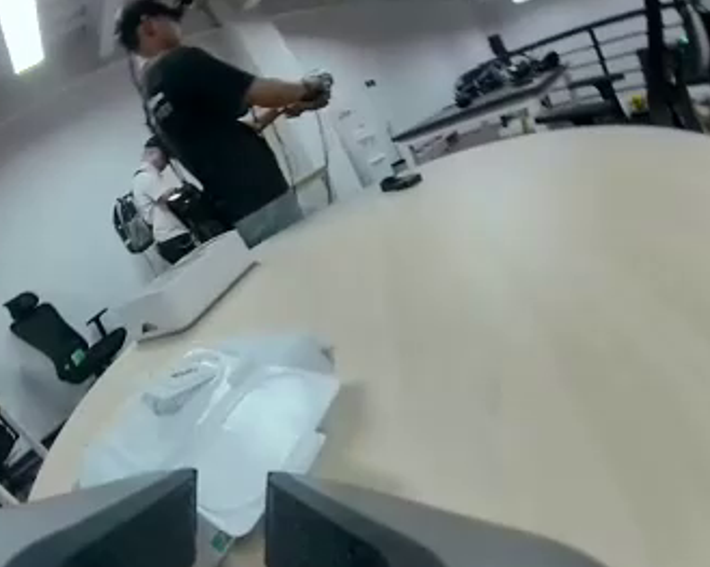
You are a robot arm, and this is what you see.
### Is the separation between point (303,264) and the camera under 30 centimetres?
no

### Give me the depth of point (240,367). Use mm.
175 millimetres

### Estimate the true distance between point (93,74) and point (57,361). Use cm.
245.2 centimetres

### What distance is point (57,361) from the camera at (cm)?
157.2 centimetres

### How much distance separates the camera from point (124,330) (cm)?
198.7 centimetres

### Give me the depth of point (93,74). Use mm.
1900 millimetres

